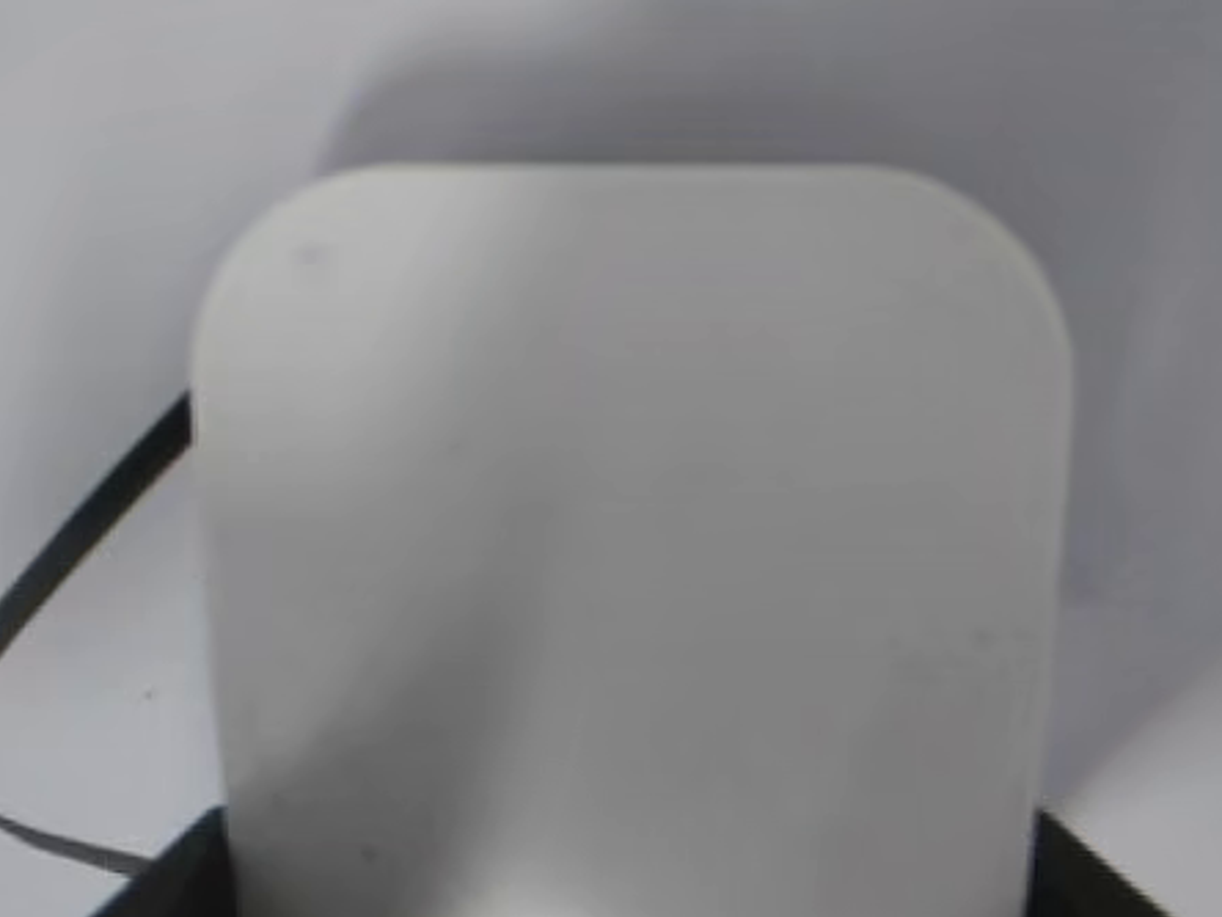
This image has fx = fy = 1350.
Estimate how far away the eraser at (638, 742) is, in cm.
10.0
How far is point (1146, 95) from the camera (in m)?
0.122
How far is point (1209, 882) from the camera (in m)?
0.148
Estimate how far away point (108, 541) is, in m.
0.148
